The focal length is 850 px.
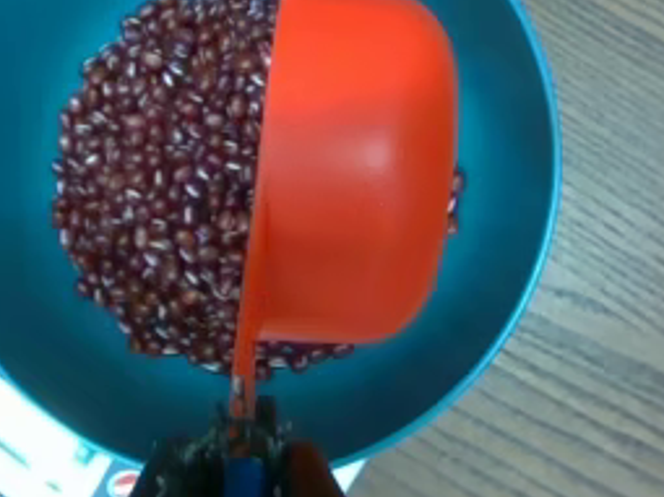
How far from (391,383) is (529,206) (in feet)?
0.208

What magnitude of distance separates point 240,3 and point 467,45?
0.251ft

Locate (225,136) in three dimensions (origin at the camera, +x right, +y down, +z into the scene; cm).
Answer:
(-3.4, -3.5, 26.1)

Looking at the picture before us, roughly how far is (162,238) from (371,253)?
0.152 meters

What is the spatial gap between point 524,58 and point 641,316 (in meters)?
0.136

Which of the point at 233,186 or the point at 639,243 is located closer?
the point at 233,186

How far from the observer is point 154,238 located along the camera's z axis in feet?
0.856

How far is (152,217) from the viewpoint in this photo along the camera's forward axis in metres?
0.261

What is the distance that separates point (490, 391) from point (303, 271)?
8.20 inches

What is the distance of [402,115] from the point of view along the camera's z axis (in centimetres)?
12.0

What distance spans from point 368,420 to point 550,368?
0.355 feet

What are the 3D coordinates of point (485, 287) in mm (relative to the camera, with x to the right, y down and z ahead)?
(41, 10, 236)

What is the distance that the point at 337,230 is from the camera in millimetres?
119

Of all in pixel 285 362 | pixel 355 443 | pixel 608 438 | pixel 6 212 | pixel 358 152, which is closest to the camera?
pixel 358 152

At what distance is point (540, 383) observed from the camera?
314mm

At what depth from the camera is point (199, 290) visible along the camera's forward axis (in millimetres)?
263

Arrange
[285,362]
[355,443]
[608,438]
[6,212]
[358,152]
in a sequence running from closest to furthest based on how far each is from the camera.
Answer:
[358,152]
[355,443]
[6,212]
[285,362]
[608,438]

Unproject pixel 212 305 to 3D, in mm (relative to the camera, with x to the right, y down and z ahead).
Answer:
(-38, 18, 265)

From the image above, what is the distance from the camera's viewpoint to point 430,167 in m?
0.123

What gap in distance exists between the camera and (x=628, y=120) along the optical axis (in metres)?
0.316

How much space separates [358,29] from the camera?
0.122 meters

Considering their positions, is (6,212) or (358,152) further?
(6,212)

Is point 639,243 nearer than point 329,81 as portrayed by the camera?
No
